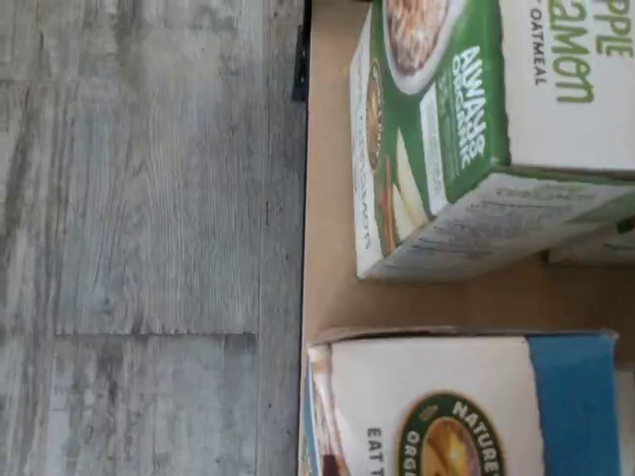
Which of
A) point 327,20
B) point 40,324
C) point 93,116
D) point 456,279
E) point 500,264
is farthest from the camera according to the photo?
point 93,116

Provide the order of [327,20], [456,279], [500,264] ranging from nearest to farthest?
1. [500,264]
2. [456,279]
3. [327,20]

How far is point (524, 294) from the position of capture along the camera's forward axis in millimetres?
344

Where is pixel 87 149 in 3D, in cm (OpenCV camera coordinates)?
(-16.7, -7.0, 42.2)

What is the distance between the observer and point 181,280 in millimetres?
408

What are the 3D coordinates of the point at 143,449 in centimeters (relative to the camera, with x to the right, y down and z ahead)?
(-11.7, 12.8, 38.5)

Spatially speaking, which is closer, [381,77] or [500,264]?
[381,77]

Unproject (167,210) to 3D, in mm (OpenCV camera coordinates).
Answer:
(-111, -27, 418)

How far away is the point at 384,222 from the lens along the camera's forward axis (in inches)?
9.92

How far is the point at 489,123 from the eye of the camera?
0.142 meters

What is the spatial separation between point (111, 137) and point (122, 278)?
0.333ft

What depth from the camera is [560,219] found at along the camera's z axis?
183mm

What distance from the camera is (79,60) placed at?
1.427ft

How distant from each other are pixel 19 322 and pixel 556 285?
33.9 centimetres

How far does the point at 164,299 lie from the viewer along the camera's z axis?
0.405m

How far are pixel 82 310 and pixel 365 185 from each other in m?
0.223

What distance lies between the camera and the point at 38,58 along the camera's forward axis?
434mm

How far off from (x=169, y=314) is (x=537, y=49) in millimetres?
315

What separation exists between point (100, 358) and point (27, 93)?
0.643 feet

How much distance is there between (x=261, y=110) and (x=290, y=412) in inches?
8.43

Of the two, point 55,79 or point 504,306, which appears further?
point 55,79

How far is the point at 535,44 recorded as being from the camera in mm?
146

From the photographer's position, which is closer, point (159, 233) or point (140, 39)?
point (159, 233)
